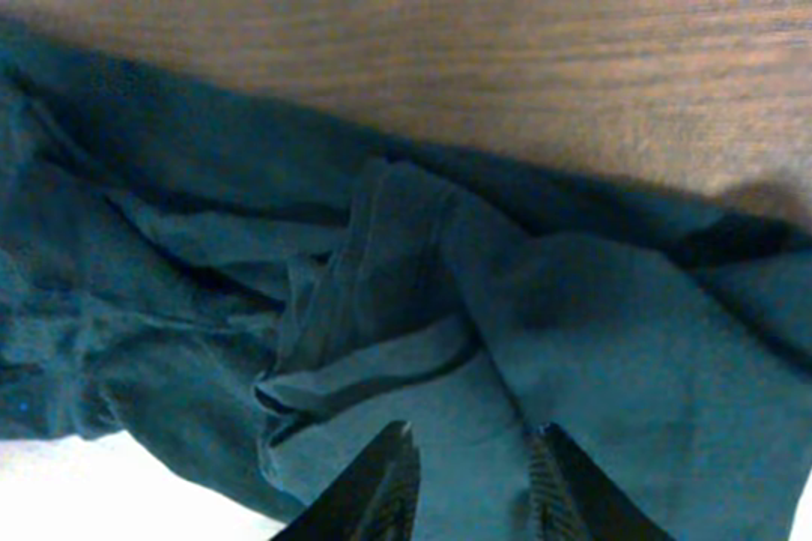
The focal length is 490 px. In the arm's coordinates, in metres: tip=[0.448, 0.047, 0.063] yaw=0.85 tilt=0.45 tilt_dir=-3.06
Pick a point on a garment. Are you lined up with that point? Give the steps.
Garment: pixel (289, 278)
Spot straight below the gripper: (522, 376)
Error right in the image ~ -0.090 m
Error up in the image ~ 0.021 m
Image right, in the arm's axes = (cos(yaw), sin(yaw)) = (cos(0.85), sin(0.85)) = (0.660, 0.751)
Image up, in the arm's axes = (-sin(yaw), cos(yaw)) = (-0.751, 0.660)
Move = error right * image right + error up * image up = -0.090 * (0.660, 0.751) + 0.021 * (-0.751, 0.660) = (-0.075, -0.054) m
Target = tip + move = (0.448, 0.047) + (-0.075, -0.054) = (0.373, -0.007) m
Length of the move = sqrt((-0.075)**2 + (-0.054)**2) = 0.092 m
Lined up (within 0.02 m)? 0.092 >= 0.02, so no
